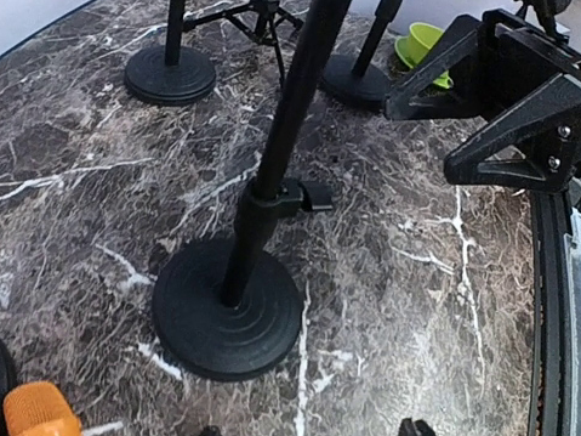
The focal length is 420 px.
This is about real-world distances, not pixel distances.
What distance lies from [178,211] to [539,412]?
38.6cm

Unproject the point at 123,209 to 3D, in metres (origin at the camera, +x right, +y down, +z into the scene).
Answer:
(-0.145, -0.007, 0.342)

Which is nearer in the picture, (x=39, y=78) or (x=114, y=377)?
(x=114, y=377)

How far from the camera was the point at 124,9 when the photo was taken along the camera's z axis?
0.537m

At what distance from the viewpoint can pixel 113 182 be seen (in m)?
0.355

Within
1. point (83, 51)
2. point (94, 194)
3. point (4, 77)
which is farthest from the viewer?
point (83, 51)

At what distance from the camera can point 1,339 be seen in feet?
0.812

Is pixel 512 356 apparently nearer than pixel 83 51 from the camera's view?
Yes

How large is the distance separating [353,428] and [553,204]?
439mm

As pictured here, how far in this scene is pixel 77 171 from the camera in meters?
0.351

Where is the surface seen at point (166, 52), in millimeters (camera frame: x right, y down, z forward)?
(-140, -185, 431)

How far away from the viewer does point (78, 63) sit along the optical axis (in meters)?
0.440

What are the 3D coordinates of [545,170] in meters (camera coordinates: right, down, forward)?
(0.131, -0.025, 0.186)

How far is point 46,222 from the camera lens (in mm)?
313

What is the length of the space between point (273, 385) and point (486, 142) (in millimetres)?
219

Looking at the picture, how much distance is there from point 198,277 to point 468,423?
252mm

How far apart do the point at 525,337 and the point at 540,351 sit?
0.030 metres

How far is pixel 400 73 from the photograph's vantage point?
0.599 meters

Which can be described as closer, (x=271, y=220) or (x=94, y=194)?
(x=271, y=220)

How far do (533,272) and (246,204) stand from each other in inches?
14.94

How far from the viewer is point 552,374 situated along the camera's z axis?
0.342 metres

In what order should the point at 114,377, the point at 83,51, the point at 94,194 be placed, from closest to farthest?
the point at 114,377 → the point at 94,194 → the point at 83,51

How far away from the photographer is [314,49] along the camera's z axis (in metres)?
0.130
